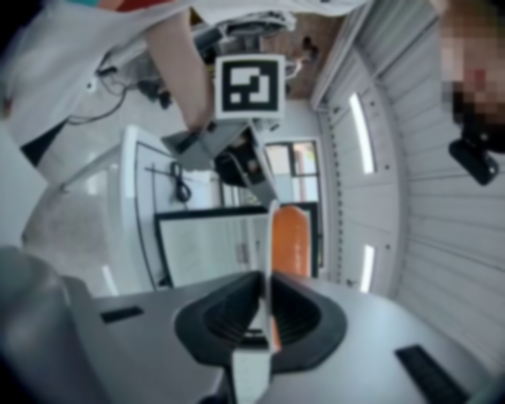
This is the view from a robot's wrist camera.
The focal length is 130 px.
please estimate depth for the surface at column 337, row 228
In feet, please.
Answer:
9.5
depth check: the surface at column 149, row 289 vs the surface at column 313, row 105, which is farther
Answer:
surface at column 313, row 105
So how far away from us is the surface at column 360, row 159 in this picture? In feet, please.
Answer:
6.3
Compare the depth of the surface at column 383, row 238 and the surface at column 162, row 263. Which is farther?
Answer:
surface at column 383, row 238
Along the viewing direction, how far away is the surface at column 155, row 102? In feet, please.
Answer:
3.8
